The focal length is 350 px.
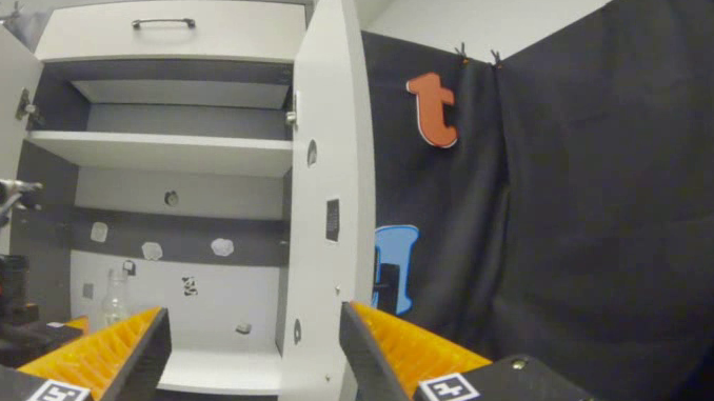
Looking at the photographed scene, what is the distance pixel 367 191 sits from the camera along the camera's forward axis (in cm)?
26.1

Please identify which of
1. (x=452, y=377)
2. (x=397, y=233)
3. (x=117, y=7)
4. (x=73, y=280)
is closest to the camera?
(x=452, y=377)

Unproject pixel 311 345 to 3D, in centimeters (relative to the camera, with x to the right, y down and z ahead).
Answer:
(-4.0, 18.6, 34.8)

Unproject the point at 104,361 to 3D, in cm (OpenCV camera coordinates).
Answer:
(-7.8, 6.7, 7.9)

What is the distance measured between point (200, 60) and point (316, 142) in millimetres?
296

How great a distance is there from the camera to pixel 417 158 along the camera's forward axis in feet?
3.189

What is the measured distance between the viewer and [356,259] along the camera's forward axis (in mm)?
253

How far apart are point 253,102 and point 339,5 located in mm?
485

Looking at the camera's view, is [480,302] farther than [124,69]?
Yes

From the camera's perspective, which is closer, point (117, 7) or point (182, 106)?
point (117, 7)

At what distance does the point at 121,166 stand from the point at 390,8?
232.8cm

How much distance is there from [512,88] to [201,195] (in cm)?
112.0

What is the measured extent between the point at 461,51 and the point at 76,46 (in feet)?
4.131

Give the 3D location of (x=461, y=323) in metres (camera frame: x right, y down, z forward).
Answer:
(0.357, 0.434, 0.979)

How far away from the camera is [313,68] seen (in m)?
0.401

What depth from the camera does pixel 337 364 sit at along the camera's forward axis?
26.4 cm

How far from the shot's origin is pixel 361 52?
27.9 cm

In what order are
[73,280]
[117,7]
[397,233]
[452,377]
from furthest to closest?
1. [397,233]
2. [73,280]
3. [117,7]
4. [452,377]

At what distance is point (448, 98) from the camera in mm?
1051

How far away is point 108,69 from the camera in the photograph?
44.3cm

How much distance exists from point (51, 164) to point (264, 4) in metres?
0.571

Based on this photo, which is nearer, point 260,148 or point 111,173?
point 260,148

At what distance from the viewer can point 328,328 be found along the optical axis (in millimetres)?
299
